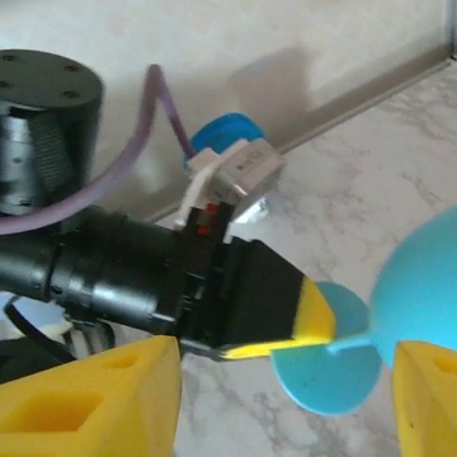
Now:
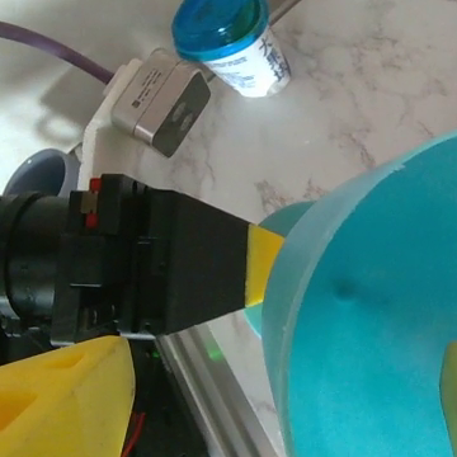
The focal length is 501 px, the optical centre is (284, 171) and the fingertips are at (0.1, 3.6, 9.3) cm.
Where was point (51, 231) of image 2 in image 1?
[150, 242]
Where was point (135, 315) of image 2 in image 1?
[198, 325]
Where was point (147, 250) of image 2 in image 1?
[221, 277]
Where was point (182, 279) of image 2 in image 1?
[246, 308]
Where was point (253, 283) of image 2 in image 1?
[300, 319]
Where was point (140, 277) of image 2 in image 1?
[210, 296]
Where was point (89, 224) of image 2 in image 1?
[202, 232]
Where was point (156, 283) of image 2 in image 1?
[220, 304]
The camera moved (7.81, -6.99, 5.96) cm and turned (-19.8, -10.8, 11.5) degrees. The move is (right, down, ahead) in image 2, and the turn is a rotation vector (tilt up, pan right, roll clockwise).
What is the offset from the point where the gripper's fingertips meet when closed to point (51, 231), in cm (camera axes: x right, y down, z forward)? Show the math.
Match in image 1: (150, 242)
Lens distortion: small
Without the rotation = (150, 242) rotated by (19.8, 10.8, -11.5) degrees = (246, 84)
Disparity in x = 246 − 51 = 195 px
Pixels from centre = 246 − 284 = -38 px
Depth = (focal length × move right − pixels from centre × move ahead) ÷ disparity = (501 × 7.81 − (-38) × 5.96) ÷ 195 = (3912.81 − (-226.48)) ÷ 195 = 4139.29 ÷ 195 = 21.2 cm
Right of the camera = (x − centre x) × depth ÷ focal length = (51 − 284) × 21.2 ÷ 501 = -9.9 cm
Down from the camera = (y − centre y) × depth ÷ focal length = (231 − 171) × 21.2 ÷ 501 = 2.5 cm
Offset = (right, down, depth) − fingertips = (-9.9, 2.5, 21.2) − (0.1, 3.6, 9.3) = (-10.0, -1.1, 11.9) cm
Would closing now pinch that exact spot? no
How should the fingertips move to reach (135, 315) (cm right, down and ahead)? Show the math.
Match in image 1: (198, 325)
Lens distortion: small
Without the rotation = (198, 325) rotated by (19.8, 10.8, -11.5) degrees = (309, 151)
Disparity in x = 309 − 135 = 174 px
Pixels from centre = 309 − 284 = 25 px
Depth = (focal length × move right − pixels from centre × move ahead) ÷ disparity = (501 × 7.81 − 25 × 5.96) ÷ 174 = (3912.81 − 149) ÷ 174 = 3763.81 ÷ 174 = 21.6 cm
Right of the camera = (x − centre x) × depth ÷ focal length = (135 − 284) × 21.6 ÷ 501 = -6.4 cm
Down from the camera = (y − centre y) × depth ÷ focal length = (315 − 171) × 21.6 ÷ 501 = 6.2 cm
Offset = (right, down, depth) − fingertips = (-6.4, 6.2, 21.6) − (0.1, 3.6, 9.3) = (-6.5, 2.6, 12.3) cm
Would closing now pinch that exact spot? no
